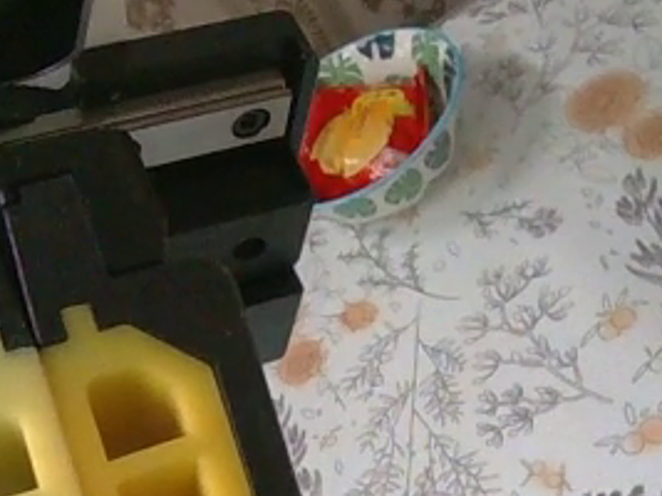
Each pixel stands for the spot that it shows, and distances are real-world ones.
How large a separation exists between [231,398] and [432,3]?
25.21 inches

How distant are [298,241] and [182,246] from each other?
0.073 feet

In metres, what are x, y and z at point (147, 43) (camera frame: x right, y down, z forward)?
(-0.026, -0.029, 0.140)

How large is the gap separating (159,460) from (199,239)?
0.048m

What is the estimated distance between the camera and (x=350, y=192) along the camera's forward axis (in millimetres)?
520

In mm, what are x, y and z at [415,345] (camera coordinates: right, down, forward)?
(40, 49, 483)

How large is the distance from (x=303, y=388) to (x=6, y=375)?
398 mm

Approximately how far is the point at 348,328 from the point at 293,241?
0.352 meters

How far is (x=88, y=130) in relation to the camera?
0.408 feet

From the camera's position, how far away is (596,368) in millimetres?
426

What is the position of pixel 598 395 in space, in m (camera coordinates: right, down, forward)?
(0.111, 0.063, 0.418)

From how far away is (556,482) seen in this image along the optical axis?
40.0 centimetres

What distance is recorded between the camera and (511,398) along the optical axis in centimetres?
43.7

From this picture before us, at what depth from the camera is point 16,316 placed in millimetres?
112

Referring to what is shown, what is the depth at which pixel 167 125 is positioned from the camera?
0.139m

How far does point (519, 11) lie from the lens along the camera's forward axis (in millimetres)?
607

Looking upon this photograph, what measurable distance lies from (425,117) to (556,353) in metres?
0.153

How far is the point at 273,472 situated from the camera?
0.376 ft
